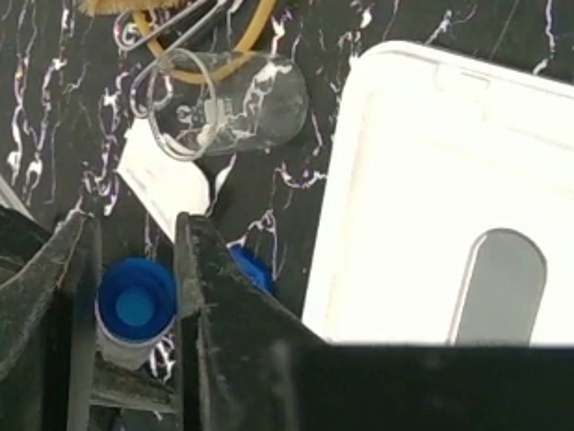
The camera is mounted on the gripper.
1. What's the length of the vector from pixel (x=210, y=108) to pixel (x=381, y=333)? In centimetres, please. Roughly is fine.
Somewhere around 17 centimetres.
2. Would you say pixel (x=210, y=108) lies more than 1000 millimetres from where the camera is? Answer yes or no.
no
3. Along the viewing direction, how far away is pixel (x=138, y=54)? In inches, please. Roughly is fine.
21 inches.
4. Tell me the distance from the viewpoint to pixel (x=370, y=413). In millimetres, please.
Roughly 34 millimetres from the viewpoint.
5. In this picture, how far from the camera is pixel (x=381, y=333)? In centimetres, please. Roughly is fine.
41 centimetres.
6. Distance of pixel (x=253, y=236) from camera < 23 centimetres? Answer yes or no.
no
